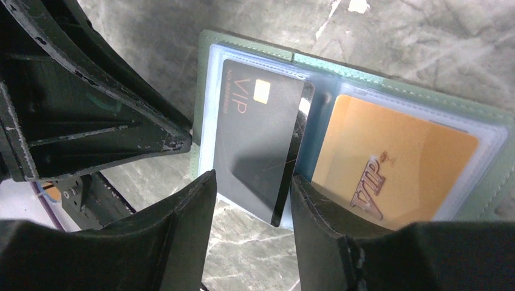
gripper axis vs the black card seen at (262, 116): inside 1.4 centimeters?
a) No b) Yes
a)
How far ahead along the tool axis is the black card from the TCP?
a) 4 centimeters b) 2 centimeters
b)
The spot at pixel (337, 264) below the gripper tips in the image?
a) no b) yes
b)
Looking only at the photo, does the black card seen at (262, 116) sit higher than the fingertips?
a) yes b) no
a)
